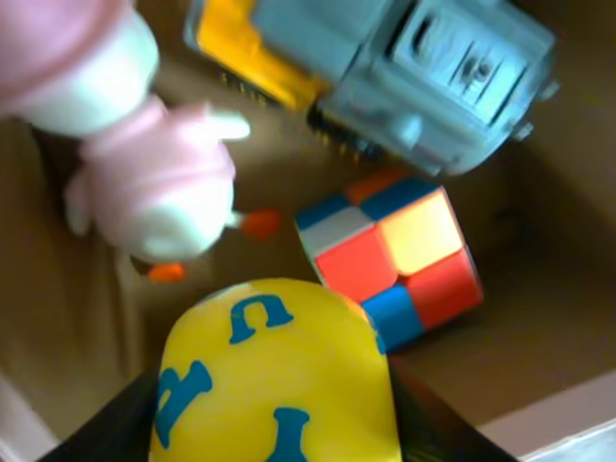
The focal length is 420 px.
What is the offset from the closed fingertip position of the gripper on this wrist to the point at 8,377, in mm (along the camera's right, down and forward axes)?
(-67, 2, 2)

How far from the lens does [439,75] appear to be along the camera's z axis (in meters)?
0.111

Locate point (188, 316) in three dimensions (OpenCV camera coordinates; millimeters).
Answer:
(-26, 18, 88)

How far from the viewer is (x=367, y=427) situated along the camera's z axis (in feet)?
0.236

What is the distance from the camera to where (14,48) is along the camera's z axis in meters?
0.108

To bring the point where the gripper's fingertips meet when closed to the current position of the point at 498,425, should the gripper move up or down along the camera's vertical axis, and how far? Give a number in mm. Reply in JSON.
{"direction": "down", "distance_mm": 24}

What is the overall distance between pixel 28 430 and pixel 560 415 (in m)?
0.144

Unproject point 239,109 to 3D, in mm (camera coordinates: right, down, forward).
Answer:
(-29, -51, 174)

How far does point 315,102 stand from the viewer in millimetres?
133

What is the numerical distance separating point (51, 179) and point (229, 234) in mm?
76

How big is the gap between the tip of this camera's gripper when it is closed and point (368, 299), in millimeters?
66

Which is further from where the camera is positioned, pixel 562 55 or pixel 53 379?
pixel 562 55

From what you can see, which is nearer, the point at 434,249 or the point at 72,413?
the point at 72,413

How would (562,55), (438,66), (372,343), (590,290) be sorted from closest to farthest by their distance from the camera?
(372,343) → (438,66) → (562,55) → (590,290)

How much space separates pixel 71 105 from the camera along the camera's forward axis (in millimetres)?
120

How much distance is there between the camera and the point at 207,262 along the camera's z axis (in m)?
0.192

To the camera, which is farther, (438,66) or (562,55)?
(562,55)

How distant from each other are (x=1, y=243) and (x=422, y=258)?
136mm

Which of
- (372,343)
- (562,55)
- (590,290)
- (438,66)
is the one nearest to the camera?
(372,343)

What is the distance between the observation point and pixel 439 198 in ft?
0.481

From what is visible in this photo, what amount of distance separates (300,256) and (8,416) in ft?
0.419

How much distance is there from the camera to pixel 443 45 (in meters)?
0.108

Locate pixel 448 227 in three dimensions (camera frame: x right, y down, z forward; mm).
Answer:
(49, -1, 150)

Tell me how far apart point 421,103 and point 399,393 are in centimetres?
7.6

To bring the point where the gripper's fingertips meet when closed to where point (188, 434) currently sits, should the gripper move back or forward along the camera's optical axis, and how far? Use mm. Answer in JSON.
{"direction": "back", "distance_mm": 26}

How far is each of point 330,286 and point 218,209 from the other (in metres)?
0.048

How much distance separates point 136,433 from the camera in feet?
0.216
